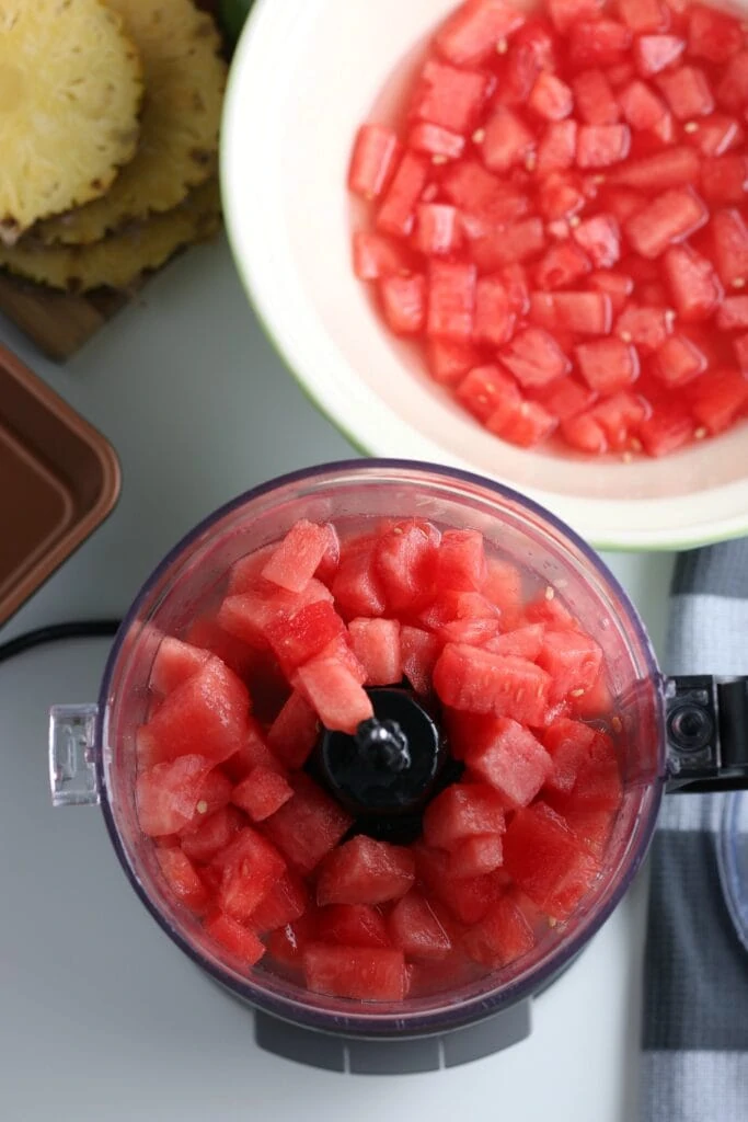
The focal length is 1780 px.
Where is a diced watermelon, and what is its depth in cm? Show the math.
Position in the image: (492, 684)
Edge pixels: (434, 667), (547, 699)
Span in the image = √((547 − 434)² + (699 − 667)²) = 117 px
True span ≈ 3.2 cm
Distance from the camera = focal length × true span ÷ span in the image = 1780 × 3.2 ÷ 117 = 48.7 cm
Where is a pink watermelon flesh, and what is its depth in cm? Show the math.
Position in the image: (365, 873)
Edge pixels: (318, 883), (414, 862)
Span in the image = √((414 − 318)² + (883 − 862)²) = 98 px
True span ≈ 2.8 cm
Distance from the camera = focal length × true span ÷ span in the image = 1780 × 2.8 ÷ 98 = 50.9 cm
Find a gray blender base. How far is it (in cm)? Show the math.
Position in the image: (393, 1049)
Edge pixels: (264, 1049), (528, 1033)
Span in the image = √((528 − 264)² + (1049 − 1033)²) = 264 px
True span ≈ 8.7 cm
Distance from the camera = focal length × true span ÷ span in the image = 1780 × 8.7 ÷ 264 = 58.7 cm
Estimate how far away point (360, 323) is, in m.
0.615
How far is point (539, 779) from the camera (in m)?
0.500
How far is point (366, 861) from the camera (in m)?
0.497
